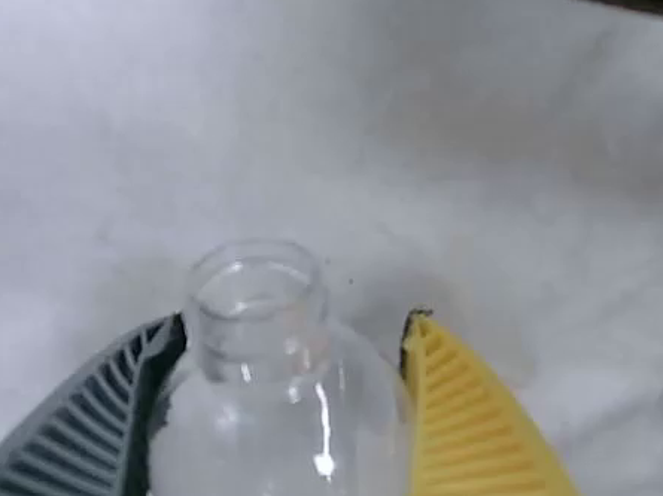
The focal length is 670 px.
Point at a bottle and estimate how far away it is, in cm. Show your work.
Position in the image: (280, 440)
Endpoints: (154, 414), (410, 414)
Size in the image = 410 - 154 = 256 px
True size: about 5.0 cm
Distance = focal length * true size / size in the image = 670 * 5.0 / 256 = 13.1 cm
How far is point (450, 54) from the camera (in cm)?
12.0
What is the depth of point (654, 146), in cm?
12.9
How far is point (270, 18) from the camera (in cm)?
11.8
